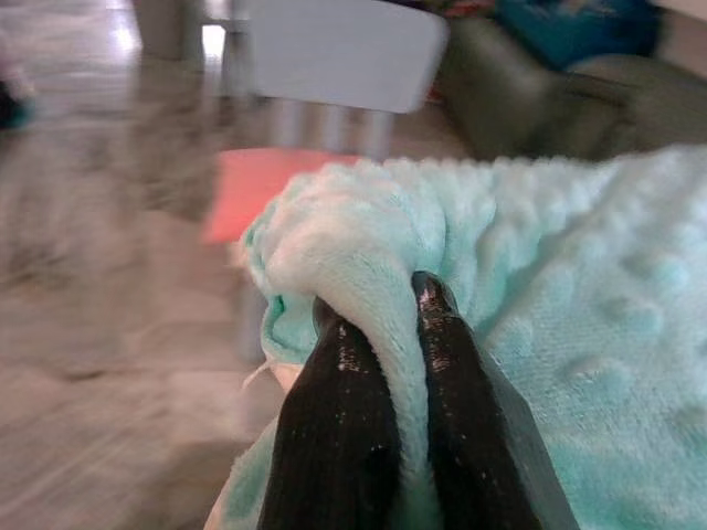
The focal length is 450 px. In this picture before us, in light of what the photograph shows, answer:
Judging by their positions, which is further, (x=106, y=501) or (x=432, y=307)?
(x=106, y=501)

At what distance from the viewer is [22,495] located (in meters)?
0.79

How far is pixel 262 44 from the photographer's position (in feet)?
2.74

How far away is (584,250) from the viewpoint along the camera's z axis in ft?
0.38

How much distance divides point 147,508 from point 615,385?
36.51 inches

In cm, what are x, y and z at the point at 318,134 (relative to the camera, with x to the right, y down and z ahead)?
(-8.4, -27.0, 93.2)

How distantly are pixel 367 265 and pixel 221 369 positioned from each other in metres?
0.97

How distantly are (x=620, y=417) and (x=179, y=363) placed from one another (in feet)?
3.26

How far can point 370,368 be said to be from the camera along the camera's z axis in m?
0.07

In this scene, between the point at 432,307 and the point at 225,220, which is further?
the point at 225,220

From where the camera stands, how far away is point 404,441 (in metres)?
0.06

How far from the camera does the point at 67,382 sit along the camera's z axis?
2.934 ft

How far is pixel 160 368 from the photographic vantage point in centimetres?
94.4

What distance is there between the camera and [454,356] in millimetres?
66

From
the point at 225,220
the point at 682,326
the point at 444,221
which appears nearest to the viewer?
the point at 682,326

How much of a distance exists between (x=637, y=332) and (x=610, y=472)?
3.1cm

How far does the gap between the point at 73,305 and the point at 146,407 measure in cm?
32.2

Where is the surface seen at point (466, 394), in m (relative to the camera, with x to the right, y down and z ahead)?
(0.015, 0.018, 0.061)

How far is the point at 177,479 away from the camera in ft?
2.71

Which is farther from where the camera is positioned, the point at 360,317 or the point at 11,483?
the point at 11,483

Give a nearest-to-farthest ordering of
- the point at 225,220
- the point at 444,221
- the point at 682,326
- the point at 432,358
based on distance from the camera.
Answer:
the point at 432,358
the point at 682,326
the point at 444,221
the point at 225,220

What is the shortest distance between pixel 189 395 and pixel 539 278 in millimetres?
935

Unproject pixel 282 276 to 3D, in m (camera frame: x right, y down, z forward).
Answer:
(-0.016, 0.002, 0.091)
